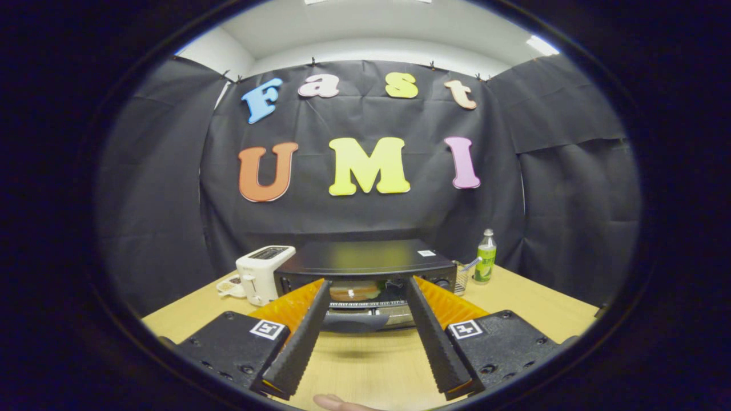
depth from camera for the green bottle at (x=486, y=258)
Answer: 44.7 cm
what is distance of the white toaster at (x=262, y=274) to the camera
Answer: 36.5 cm
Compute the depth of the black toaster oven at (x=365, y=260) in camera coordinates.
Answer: 35.1 cm
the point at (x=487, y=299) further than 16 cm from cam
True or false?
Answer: true
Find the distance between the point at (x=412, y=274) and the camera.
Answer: 28.2 cm
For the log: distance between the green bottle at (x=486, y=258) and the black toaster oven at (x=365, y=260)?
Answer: 36.9 cm
